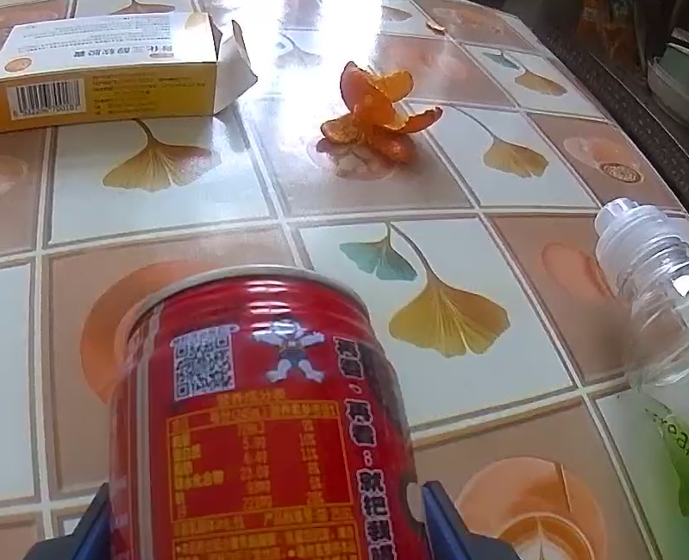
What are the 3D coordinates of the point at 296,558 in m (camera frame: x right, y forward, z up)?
(-0.007, 0.076, -0.044)

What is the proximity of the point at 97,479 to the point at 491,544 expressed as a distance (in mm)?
112

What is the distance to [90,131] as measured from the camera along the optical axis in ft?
0.78

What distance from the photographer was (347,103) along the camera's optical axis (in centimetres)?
27.3

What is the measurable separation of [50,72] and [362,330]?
21.0cm

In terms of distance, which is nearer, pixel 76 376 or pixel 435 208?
pixel 76 376

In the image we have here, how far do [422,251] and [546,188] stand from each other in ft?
0.37

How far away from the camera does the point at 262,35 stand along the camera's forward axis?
0.34 meters

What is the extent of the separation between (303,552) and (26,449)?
0.11 meters

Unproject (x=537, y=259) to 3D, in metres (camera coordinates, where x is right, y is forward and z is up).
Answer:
(0.094, 0.246, 0.012)

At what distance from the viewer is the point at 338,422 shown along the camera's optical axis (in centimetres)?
9.4

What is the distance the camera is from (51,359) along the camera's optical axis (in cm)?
15.7

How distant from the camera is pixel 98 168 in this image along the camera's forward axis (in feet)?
0.73

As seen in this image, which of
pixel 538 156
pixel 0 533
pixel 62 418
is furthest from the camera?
pixel 538 156

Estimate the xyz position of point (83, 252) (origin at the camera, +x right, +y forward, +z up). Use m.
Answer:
(-0.100, 0.189, 0.013)

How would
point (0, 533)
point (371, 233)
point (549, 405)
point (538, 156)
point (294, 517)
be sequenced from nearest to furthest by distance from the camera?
point (294, 517) < point (0, 533) < point (549, 405) < point (371, 233) < point (538, 156)

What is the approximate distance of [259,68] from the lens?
0.31 metres

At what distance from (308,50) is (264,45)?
29mm

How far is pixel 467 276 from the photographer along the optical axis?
226 millimetres

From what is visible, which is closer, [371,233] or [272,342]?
[272,342]

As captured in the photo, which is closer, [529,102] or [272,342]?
[272,342]

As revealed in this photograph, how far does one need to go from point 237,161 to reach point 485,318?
13.1 cm

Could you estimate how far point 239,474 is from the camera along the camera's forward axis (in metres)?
0.08
